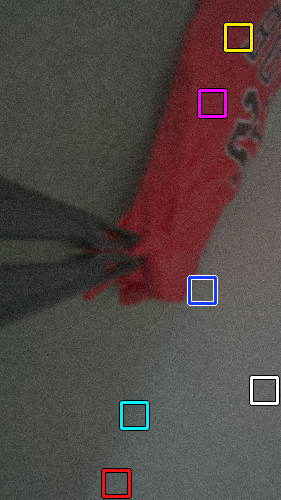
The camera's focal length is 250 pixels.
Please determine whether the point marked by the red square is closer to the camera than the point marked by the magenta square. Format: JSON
{"value": false}
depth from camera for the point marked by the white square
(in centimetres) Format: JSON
{"value_cm": 29.2}
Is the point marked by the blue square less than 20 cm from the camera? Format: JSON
{"value": false}
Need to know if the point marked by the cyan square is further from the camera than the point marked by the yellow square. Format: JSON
{"value": true}
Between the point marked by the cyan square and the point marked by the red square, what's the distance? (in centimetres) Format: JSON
{"value_cm": 10.7}
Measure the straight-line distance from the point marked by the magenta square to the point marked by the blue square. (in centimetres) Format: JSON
{"value_cm": 29.9}
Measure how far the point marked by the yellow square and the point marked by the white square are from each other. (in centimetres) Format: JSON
{"value_cm": 35.6}
